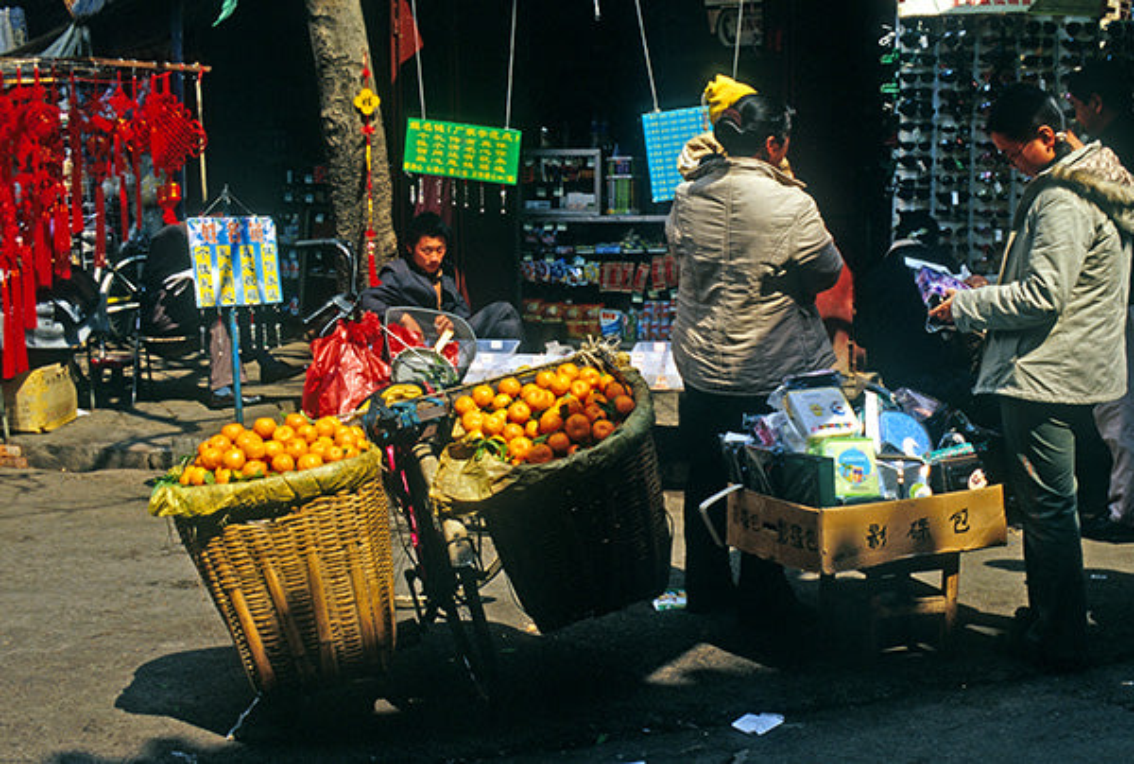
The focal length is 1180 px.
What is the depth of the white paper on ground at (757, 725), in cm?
420.3
